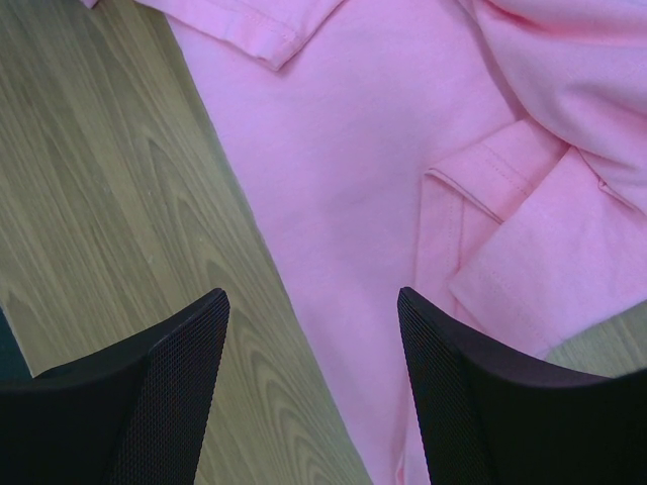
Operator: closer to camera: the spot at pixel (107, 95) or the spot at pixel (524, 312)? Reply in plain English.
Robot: When the spot at pixel (107, 95) and the spot at pixel (524, 312) are compared by distance to the camera, the closer is the spot at pixel (524, 312).
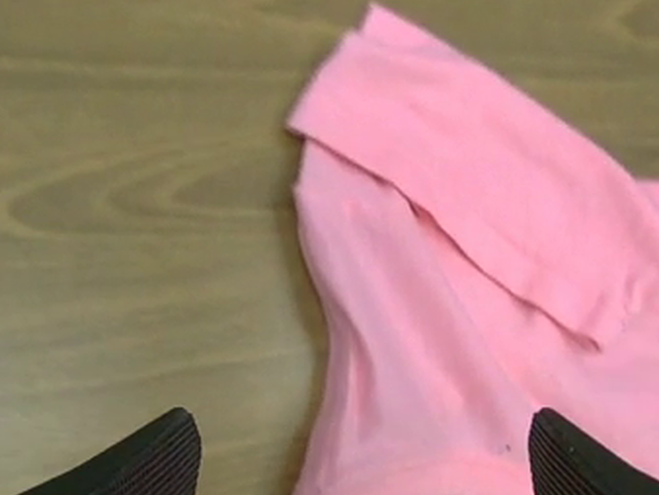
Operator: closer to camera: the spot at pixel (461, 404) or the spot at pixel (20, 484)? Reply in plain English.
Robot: When the spot at pixel (461, 404) and the spot at pixel (20, 484) are compared by distance to the camera, the closer is the spot at pixel (20, 484).
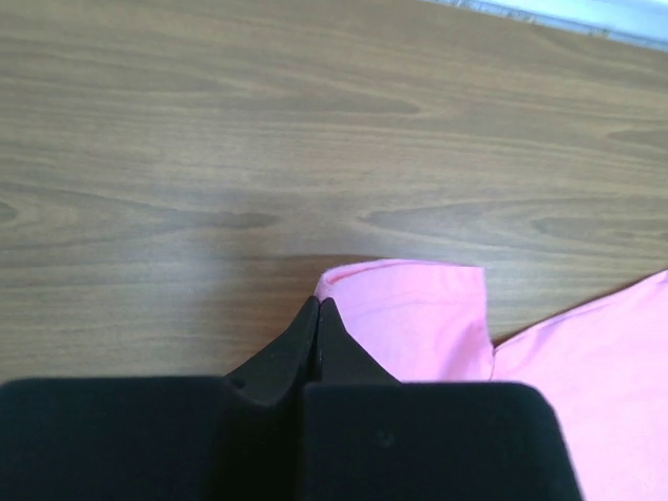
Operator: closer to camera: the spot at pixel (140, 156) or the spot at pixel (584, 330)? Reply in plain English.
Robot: When the spot at pixel (140, 156) and the spot at pixel (584, 330) are compared by distance to the camera, the closer is the spot at pixel (140, 156).
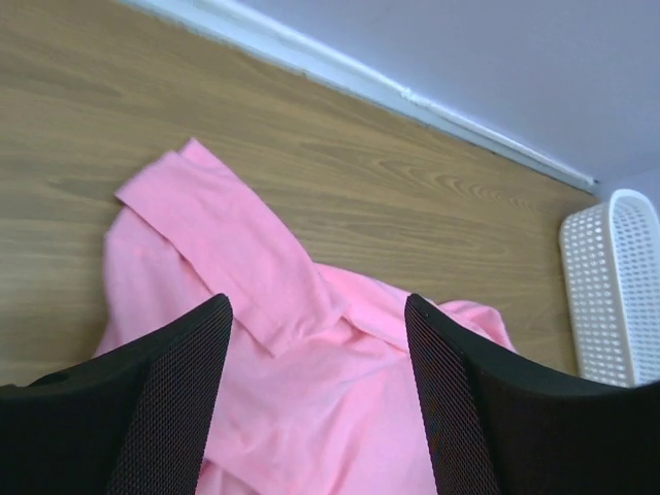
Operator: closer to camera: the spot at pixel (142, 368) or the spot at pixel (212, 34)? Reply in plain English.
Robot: When the spot at pixel (142, 368) and the spot at pixel (212, 34) are compared by distance to the camera, the closer is the spot at pixel (142, 368).
